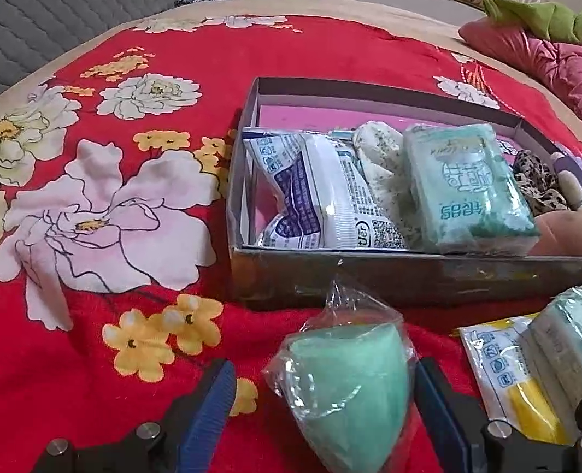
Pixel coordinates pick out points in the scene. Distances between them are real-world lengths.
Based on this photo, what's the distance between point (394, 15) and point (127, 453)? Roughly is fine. Approx. 1459 mm.
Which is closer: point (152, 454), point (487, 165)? Point (152, 454).
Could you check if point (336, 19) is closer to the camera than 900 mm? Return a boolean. True
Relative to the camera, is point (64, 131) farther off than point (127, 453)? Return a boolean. True
